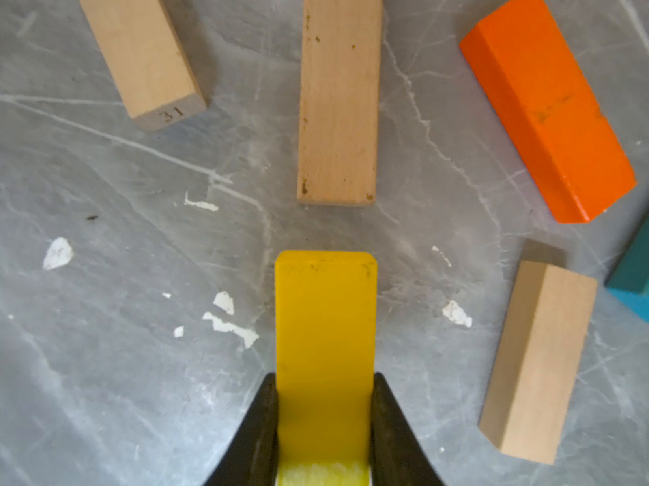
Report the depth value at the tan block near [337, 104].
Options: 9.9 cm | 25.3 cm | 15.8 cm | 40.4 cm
9.9 cm
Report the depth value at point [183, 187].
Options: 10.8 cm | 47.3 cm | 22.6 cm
10.8 cm
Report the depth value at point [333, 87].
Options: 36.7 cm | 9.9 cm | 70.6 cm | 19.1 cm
9.9 cm
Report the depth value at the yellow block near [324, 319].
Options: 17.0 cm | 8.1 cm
8.1 cm
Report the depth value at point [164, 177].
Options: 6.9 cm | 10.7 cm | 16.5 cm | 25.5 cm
10.7 cm
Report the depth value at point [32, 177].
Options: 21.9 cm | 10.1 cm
10.1 cm
